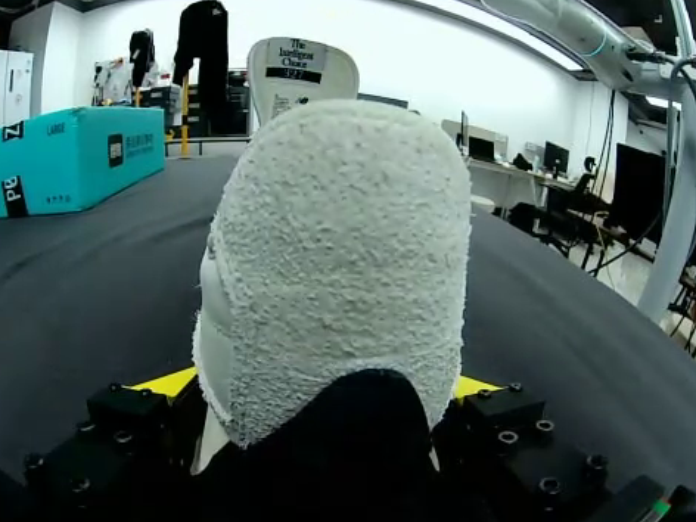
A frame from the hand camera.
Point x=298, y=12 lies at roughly 2.4 m from the camera.
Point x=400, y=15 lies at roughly 2.6 m from the camera.
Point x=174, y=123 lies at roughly 2.3 m from the camera.
